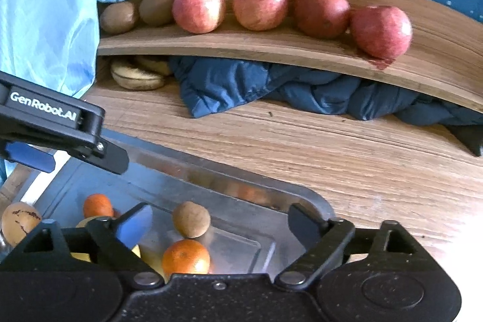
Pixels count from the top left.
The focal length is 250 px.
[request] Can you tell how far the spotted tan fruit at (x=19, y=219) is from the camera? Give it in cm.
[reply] 17
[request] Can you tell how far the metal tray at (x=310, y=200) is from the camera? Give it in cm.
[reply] 18
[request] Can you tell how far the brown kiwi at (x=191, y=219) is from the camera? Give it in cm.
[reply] 17
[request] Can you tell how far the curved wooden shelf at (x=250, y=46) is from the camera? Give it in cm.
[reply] 25
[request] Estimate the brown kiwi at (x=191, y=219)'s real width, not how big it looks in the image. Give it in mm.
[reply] 27
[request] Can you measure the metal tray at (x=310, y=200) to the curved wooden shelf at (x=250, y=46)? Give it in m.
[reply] 0.17
